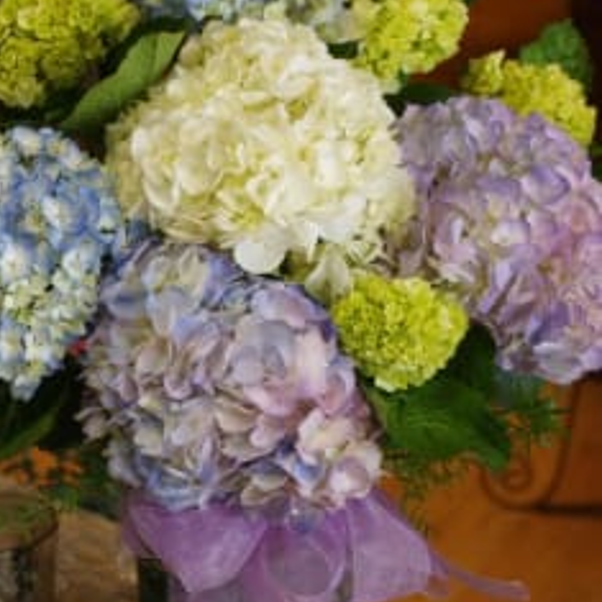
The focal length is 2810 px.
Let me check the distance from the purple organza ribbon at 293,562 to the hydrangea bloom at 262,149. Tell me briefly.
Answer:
roughly 0.2 meters
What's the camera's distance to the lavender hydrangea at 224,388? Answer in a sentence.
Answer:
It's about 1.4 meters away.
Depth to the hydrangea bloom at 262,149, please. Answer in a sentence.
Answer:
It's roughly 1.4 meters from the lens.
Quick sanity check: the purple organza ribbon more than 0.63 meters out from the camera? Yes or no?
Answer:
Yes
